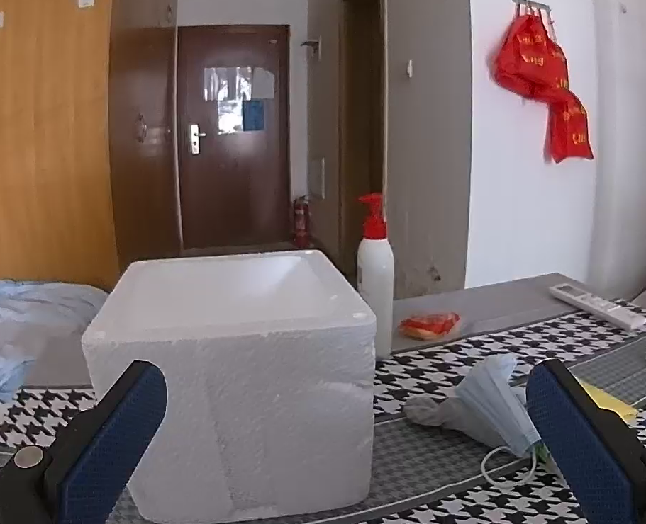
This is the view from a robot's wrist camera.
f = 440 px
The surface at (35, 313) is at a depth of 1149 millimeters.
Straight-line distance, the surface at (618, 326) to the surface at (614, 470): 617 millimeters.
By my estimate, the surface at (617, 360) is 466 millimeters from the camera.
Along the camera's viewing axis, the surface at (614, 470) is 63 millimeters out.
Of the surface at (135, 84) and the surface at (42, 230), the shallower in depth is the surface at (42, 230).
